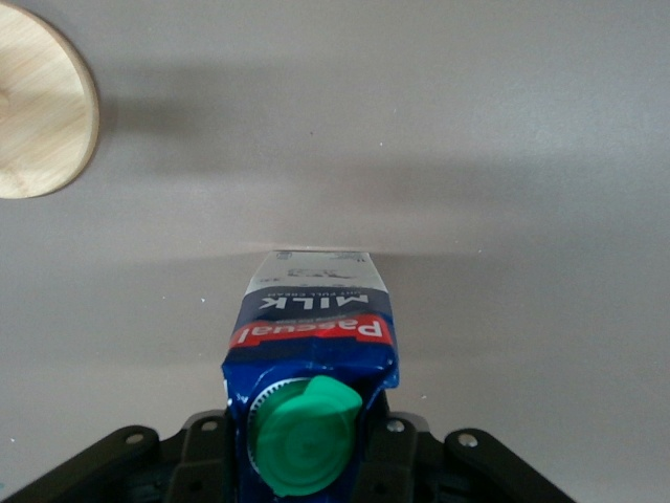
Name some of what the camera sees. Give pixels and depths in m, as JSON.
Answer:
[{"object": "round green cap", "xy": [306, 436], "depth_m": 0.115}]

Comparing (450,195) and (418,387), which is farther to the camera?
(418,387)

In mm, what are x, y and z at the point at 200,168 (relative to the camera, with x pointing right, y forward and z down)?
(-97, 286, -62)

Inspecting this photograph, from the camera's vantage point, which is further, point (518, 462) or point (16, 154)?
point (16, 154)

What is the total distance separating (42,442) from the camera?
33.1 cm

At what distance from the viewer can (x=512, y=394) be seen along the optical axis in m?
0.334

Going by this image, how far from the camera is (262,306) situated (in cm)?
15.9

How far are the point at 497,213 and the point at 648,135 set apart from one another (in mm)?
119

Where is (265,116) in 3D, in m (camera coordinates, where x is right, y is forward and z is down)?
(-0.050, 0.279, -0.096)

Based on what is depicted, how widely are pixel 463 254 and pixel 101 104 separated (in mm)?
277

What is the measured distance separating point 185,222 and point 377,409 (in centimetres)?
22.0

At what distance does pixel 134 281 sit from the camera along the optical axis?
30.3 cm

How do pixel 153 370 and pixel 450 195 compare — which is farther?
pixel 153 370

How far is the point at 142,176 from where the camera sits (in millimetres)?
286

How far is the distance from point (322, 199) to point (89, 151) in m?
0.164

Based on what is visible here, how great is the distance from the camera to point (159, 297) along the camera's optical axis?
12.06 inches

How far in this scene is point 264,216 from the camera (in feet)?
0.968

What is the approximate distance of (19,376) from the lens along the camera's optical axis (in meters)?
0.317
